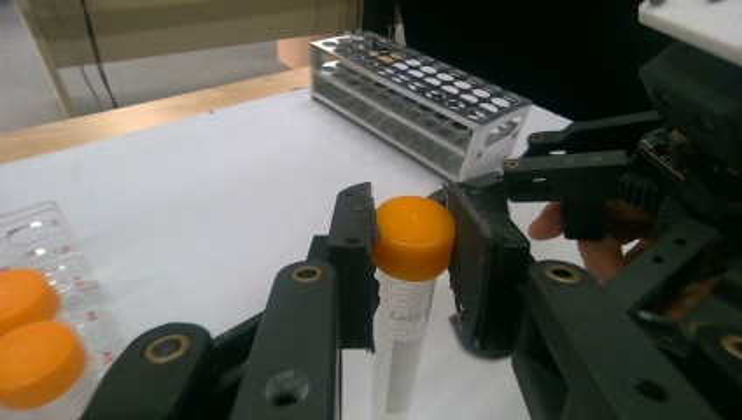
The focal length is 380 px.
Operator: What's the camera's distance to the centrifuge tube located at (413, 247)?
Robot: about 3.9 inches
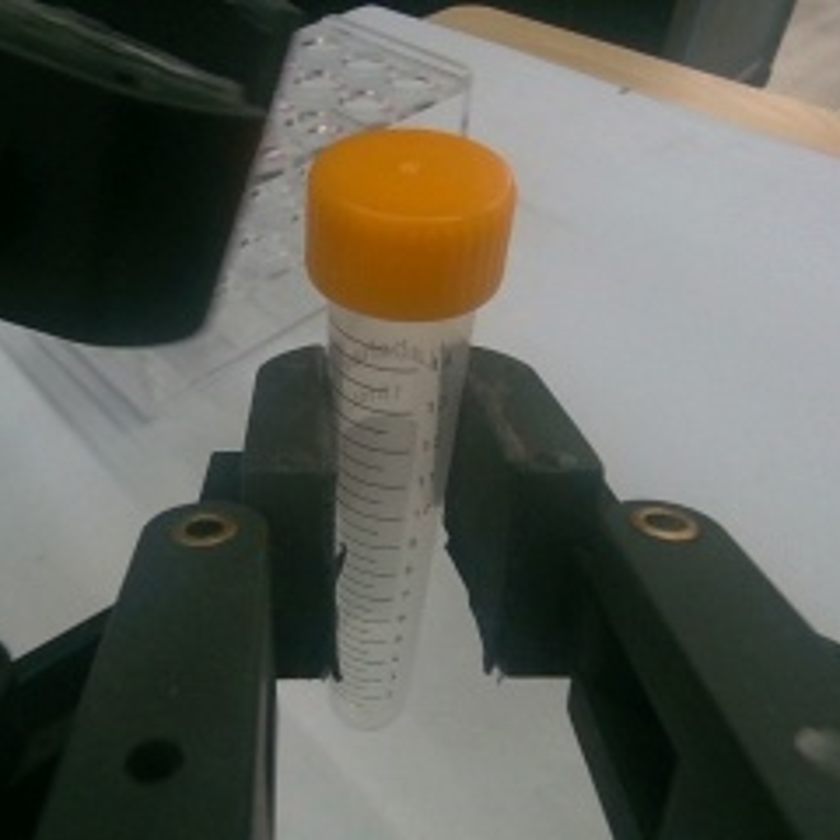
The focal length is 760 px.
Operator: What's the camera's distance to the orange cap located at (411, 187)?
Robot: about 2.5 inches
